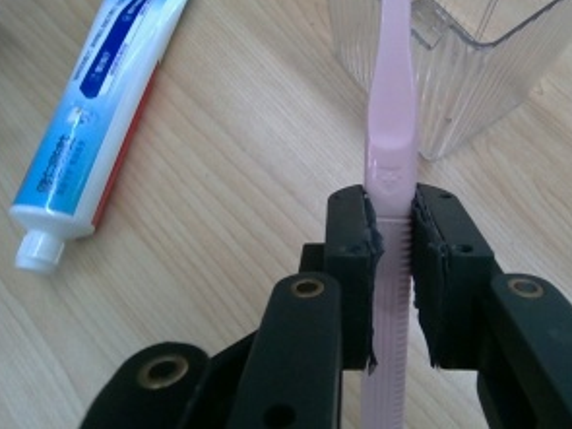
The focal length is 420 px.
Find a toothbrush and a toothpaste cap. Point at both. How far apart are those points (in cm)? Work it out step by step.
Toothbrush: pixel (390, 152), depth: about 9.8 cm
Toothpaste cap: pixel (37, 257), depth: about 20.0 cm
Offset in the image plane: about 16.4 cm
Depth offset = 20.0 - 9.8 = 10.2 cm
Distance = sqrt(offset in the image plane^2 + depth offset^2) = sqrt(16.4^2 + 10.2^2) = 19.3 cm
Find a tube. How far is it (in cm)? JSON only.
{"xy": [57, 208], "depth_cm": 20.1}
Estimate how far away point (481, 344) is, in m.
0.076
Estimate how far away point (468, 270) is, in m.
0.075
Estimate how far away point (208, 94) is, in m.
0.260
